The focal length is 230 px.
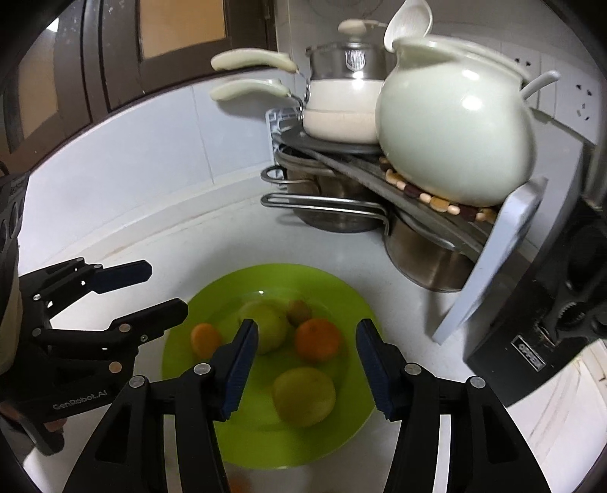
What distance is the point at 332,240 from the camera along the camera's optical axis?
34.2 cm

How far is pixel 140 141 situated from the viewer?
290 mm

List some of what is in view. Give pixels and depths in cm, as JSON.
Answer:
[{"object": "yellow-green fruit", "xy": [303, 395], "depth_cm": 14.4}, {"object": "green apple", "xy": [265, 322], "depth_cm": 19.3}, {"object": "lime green plate", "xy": [341, 299], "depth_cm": 24.3}]

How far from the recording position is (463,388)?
0.212ft

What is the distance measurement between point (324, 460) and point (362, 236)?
0.972ft

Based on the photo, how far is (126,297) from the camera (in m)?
0.278

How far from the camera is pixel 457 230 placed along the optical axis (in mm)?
144

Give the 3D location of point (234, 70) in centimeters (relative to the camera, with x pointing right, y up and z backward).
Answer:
(-14.5, 37.9, -33.5)

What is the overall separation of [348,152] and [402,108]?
11.2 cm

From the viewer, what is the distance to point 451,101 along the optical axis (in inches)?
4.07

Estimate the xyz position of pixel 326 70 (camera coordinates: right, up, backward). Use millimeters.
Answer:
(25, 249, -230)

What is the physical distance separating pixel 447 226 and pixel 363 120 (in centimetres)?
16.8

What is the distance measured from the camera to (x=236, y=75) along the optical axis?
0.301 meters

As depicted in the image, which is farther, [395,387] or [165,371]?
[165,371]

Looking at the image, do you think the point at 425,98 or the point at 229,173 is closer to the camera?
the point at 425,98

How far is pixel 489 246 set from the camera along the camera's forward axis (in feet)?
0.372

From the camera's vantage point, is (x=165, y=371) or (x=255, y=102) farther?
(x=255, y=102)

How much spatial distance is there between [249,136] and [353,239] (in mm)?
272
